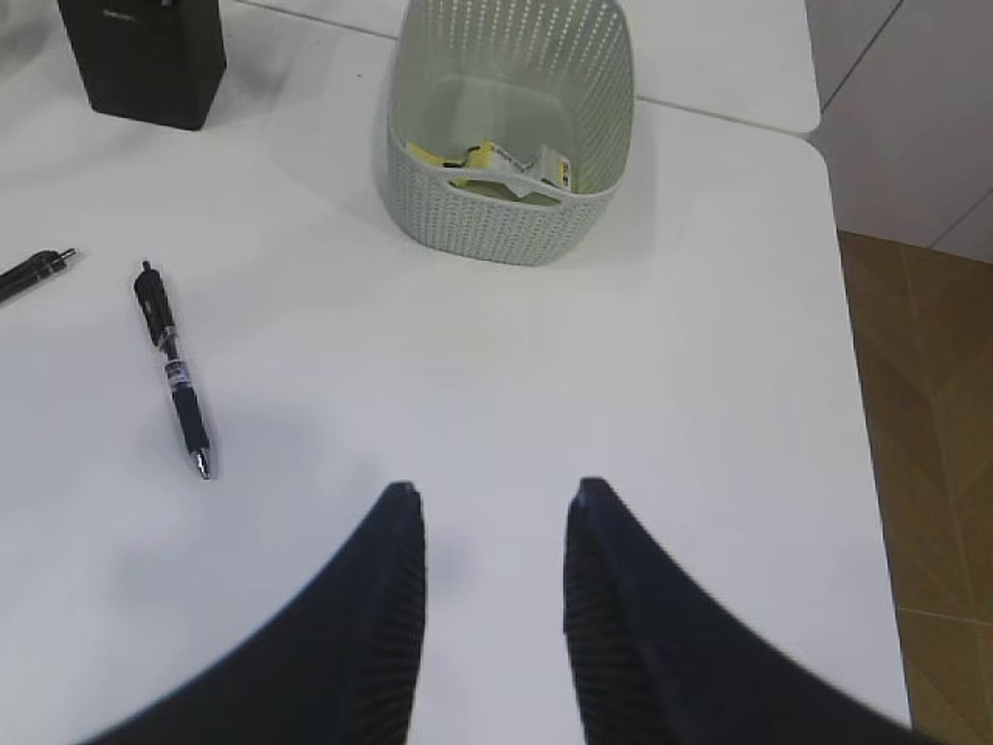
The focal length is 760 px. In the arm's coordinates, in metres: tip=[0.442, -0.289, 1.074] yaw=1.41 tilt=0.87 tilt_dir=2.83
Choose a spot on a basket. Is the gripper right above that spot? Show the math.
Basket: at (509, 218)
Going straight down, the gripper lands at: (381, 637)
Offset right in the image: about 0.063 m
Offset up in the image: about 0.233 m
Image right, in the arm's axes = (cos(yaw), sin(yaw)) = (cos(1.41), sin(1.41)) = (0.160, 0.987)
Image up, in the arm's axes = (-sin(yaw), cos(yaw)) = (-0.987, 0.160)
Move = offset right * image right + offset up * image up = 0.063 * (0.160, 0.987) + 0.233 * (-0.987, 0.160) = (-0.220, 0.099) m
Target = tip + move = (0.442, -0.289) + (-0.220, 0.099) = (0.222, -0.190) m
Distance to move = sqrt((-0.220)^2 + 0.099^2) = 0.241 m
Lined up (within 0.02 m)? 0.241 >= 0.02, so no
